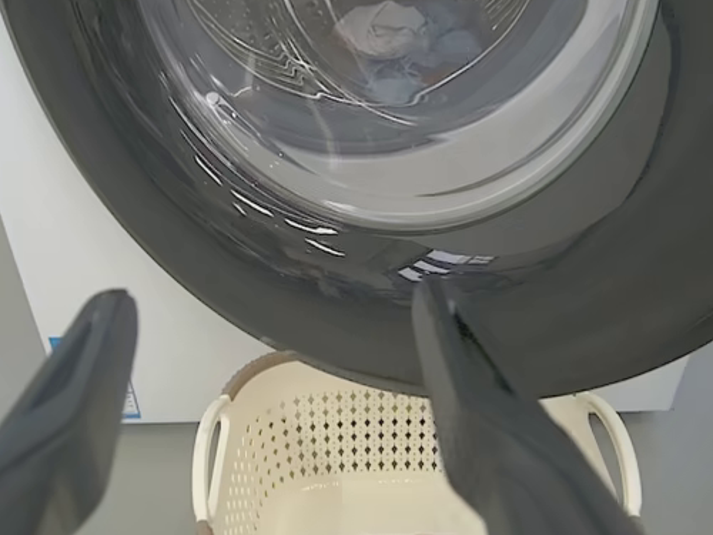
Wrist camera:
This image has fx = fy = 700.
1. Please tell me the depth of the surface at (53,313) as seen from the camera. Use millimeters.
Depth: 590 mm.
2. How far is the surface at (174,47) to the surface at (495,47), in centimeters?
They're about 22.8 cm apart.
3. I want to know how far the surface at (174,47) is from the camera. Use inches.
18.3 in from the camera.
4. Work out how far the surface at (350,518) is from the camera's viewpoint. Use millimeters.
Depth: 625 mm.
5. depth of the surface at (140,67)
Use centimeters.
Roughly 45.1 cm.
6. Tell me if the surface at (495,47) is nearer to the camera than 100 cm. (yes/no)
yes
